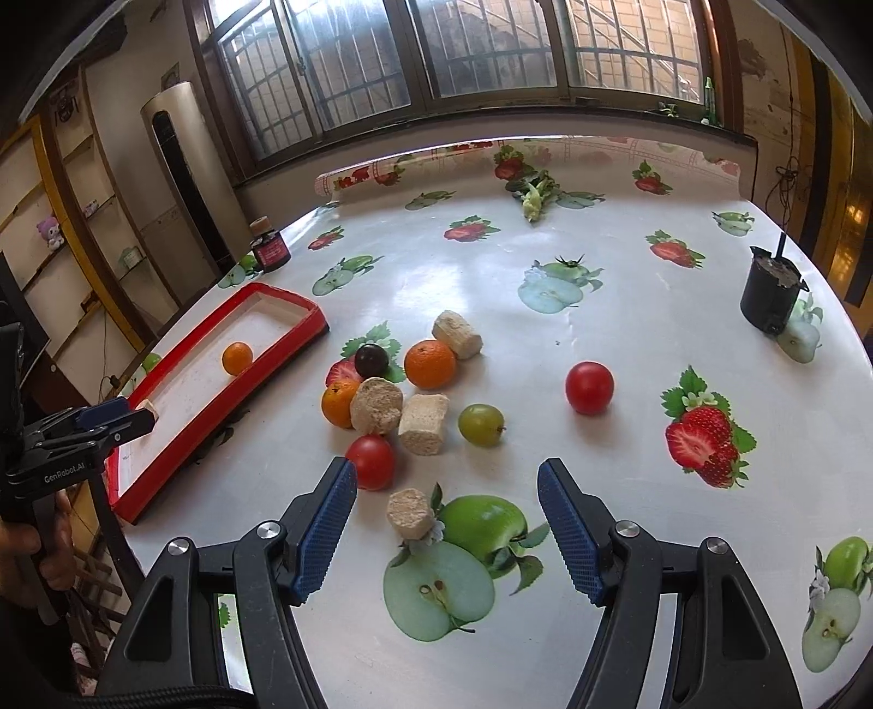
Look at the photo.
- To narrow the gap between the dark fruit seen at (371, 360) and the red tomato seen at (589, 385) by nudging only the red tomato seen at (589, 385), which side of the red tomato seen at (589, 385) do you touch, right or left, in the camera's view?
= right
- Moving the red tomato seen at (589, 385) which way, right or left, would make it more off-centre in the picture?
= right
